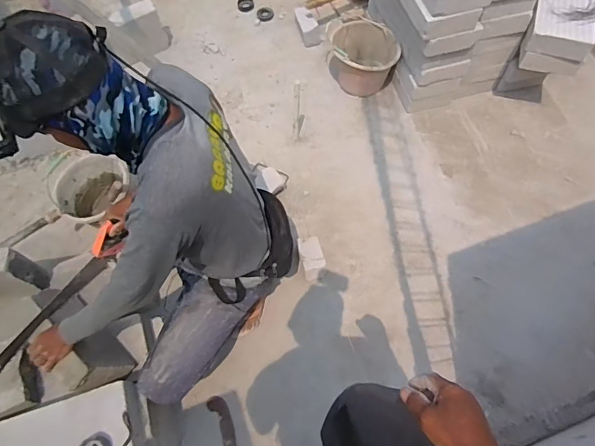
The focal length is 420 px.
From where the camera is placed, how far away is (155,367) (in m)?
1.078

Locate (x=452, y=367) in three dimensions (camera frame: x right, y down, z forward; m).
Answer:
(0.500, 0.464, 1.324)

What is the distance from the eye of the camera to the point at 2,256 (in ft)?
3.945

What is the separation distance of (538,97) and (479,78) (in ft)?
1.304

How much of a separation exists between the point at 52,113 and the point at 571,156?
1801 millimetres

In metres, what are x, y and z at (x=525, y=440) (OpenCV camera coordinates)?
(0.671, 0.640, 1.203)

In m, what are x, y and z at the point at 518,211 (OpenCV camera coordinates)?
(0.846, -0.044, 1.593)

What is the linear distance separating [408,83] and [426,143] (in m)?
0.257

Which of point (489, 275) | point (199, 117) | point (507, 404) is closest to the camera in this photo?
point (199, 117)

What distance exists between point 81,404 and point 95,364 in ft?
0.324

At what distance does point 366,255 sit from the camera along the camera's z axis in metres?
1.517

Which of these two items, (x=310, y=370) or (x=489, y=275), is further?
(x=489, y=275)

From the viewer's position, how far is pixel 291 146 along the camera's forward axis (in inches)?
70.16

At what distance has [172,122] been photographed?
2.606 ft

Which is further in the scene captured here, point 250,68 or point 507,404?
point 250,68

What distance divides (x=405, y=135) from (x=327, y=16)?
816mm

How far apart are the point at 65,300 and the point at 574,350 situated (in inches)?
60.91

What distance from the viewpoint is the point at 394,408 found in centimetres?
63.7

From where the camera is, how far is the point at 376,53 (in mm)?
1890

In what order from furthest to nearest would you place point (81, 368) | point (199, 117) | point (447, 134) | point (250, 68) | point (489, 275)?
point (250, 68)
point (447, 134)
point (489, 275)
point (81, 368)
point (199, 117)

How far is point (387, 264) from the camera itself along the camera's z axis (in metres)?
1.496

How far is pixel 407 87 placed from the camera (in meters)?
1.745

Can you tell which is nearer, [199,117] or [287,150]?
[199,117]
